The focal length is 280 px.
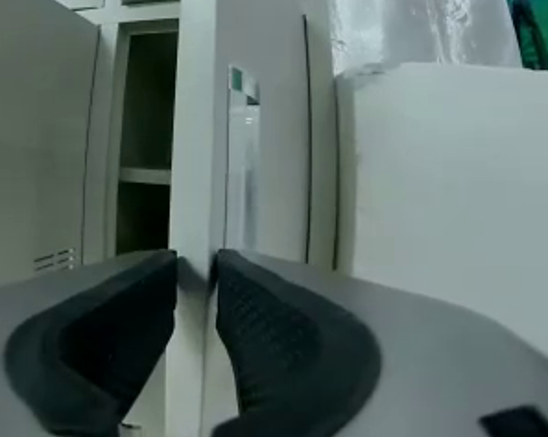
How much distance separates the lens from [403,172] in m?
0.295

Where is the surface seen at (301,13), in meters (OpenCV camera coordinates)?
(0.049, -0.250, 0.294)

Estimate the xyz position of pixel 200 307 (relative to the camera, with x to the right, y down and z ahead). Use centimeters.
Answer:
(-3.0, 3.9, 12.2)

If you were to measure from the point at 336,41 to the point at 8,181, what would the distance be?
42.3 cm

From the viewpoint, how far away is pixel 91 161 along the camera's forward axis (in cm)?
30.9

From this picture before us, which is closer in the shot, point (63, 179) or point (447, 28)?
point (63, 179)

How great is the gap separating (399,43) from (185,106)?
1.413ft

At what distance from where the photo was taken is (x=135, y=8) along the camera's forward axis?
0.267 m

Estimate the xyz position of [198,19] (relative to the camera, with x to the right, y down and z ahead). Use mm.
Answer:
(-28, -80, 91)

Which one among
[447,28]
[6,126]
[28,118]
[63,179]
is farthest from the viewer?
[447,28]

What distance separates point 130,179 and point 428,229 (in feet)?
1.218

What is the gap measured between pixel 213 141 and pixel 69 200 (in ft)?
0.987

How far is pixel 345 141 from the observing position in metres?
0.317

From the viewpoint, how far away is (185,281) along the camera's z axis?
11.8 cm

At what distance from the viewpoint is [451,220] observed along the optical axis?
31.1cm

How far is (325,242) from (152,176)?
24.4 cm

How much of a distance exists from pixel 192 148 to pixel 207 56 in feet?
0.127

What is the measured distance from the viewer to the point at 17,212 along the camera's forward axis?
0.225 m

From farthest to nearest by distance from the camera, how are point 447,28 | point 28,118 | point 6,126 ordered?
point 447,28 > point 28,118 > point 6,126

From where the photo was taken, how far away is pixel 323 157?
0.335 metres

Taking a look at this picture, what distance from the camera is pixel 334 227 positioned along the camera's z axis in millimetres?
352

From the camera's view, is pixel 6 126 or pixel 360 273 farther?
pixel 360 273
